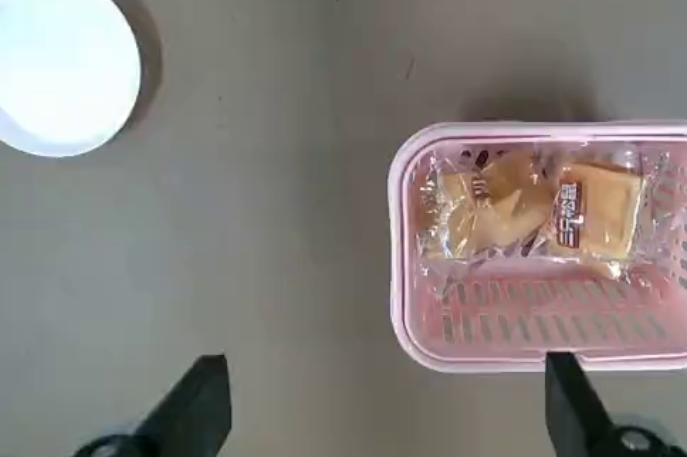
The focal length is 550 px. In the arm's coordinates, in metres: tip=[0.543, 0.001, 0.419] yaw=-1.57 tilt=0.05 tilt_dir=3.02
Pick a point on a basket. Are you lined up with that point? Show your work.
Basket: pixel (564, 327)
Spot straight below the gripper: (413, 178)
Gap right in the picture ≈ 0.131 m
Gap up in the picture ≈ -0.144 m
Picture right, in the arm's axes = (cos(yaw), sin(yaw)) = (cos(-1.57), sin(-1.57)) = (0.001, -1.000)
Picture up, in the arm's axes = (-sin(yaw), cos(yaw)) = (1.000, 0.001)
Move = gap right * picture right + gap up * picture up = 0.131 * (0.001, -1.000) + (-0.144) * (1.000, 0.001) = (-0.144, -0.131) m
Target = tip + move = (0.543, 0.001) + (-0.144, -0.131) = (0.399, -0.130) m
Distance to move = sqrt((-0.144)^2 + (-0.131)^2) = 0.195 m
Lined up (within 0.02 m)? 0.195 >= 0.02, so no
